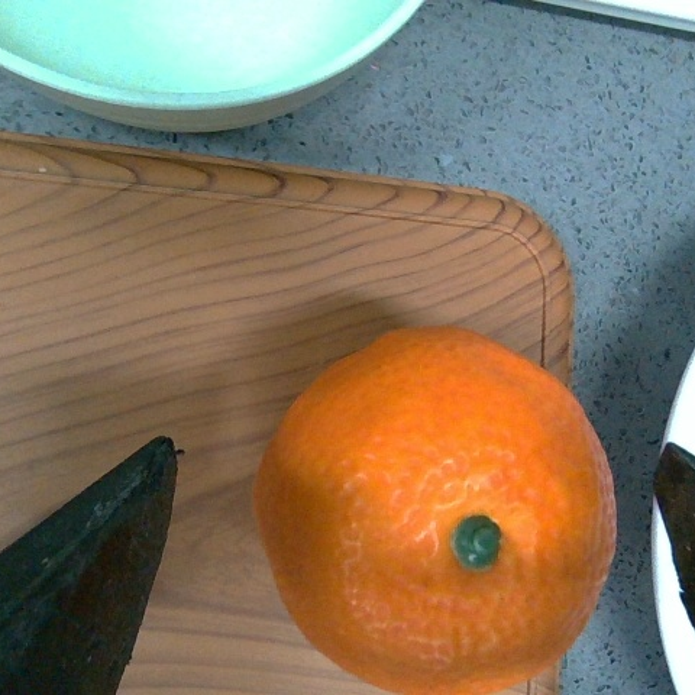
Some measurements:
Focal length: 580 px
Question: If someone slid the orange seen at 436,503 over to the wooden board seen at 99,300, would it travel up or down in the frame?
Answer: up

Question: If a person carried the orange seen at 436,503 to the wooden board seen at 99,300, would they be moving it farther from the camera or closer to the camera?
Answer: farther

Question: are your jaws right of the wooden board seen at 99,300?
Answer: yes

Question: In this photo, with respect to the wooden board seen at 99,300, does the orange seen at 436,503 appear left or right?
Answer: right

